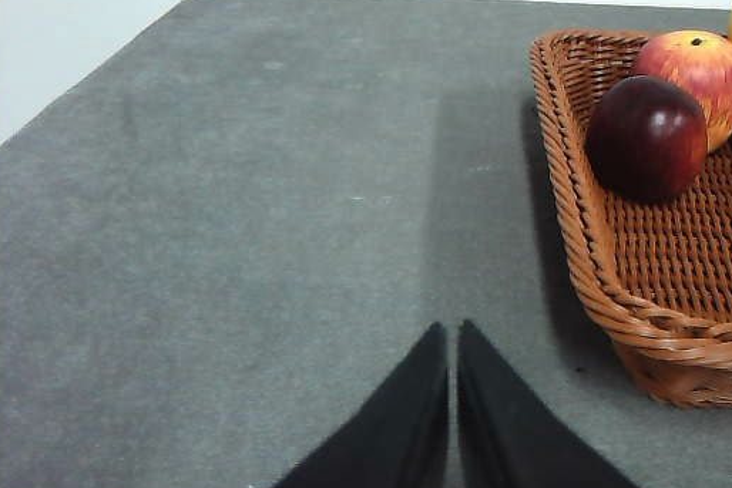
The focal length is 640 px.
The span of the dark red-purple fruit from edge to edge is 0.06 meters.
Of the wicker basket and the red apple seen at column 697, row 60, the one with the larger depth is the red apple.
